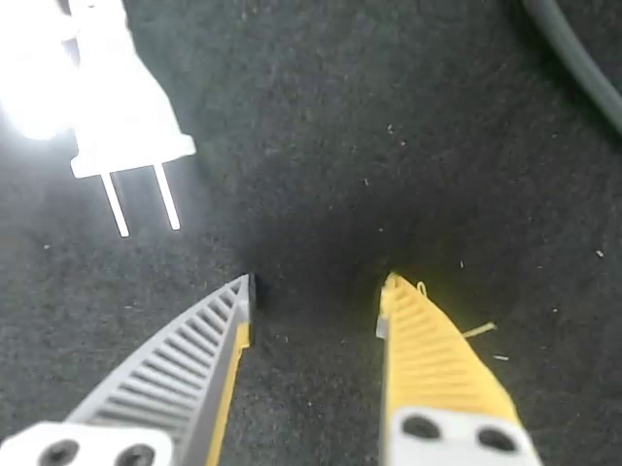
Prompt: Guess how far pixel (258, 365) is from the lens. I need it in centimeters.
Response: 13.3 centimeters

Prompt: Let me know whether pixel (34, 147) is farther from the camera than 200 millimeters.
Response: No

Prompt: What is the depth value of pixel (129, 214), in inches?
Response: 4.5 inches

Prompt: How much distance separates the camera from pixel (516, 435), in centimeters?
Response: 7.3 centimeters

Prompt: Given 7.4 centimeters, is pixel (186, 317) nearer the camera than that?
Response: No

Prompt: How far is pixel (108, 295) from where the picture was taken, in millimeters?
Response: 124 millimeters

